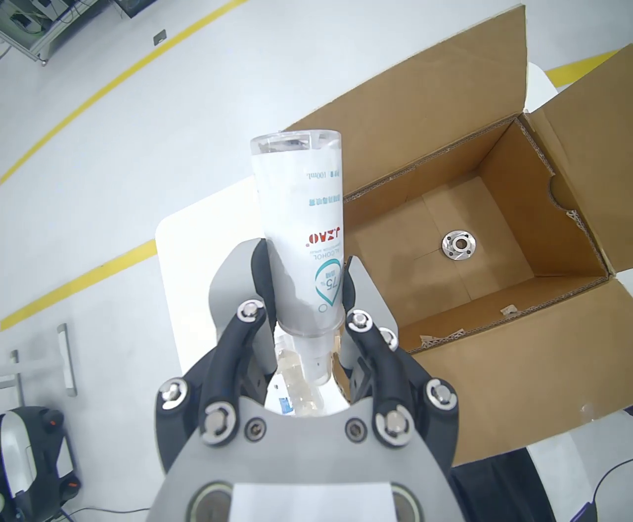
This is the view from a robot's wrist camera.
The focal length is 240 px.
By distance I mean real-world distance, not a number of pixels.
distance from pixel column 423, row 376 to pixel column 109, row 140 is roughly 229.1 cm
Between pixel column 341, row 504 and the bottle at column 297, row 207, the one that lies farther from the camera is the bottle at column 297, row 207.
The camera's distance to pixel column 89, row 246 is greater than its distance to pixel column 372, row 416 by 145.4 cm.
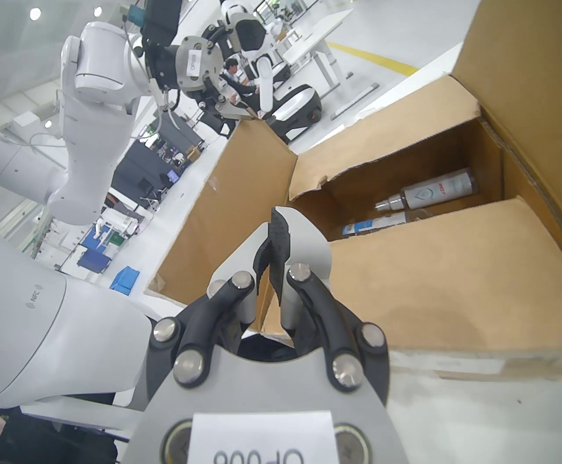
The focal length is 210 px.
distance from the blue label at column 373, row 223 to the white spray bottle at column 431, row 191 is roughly 9.9 cm
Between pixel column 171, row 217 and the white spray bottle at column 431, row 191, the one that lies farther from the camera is pixel column 171, row 217.
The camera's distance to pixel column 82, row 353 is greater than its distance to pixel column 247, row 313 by 22.9 cm.
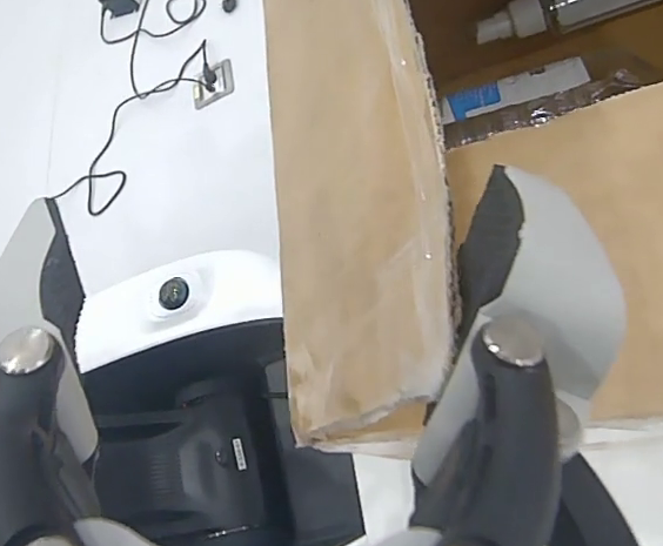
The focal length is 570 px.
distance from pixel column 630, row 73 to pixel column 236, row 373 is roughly 60.8 cm
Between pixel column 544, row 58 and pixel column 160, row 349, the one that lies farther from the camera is pixel column 160, row 349.
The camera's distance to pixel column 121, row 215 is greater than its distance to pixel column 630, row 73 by 106.8 cm.
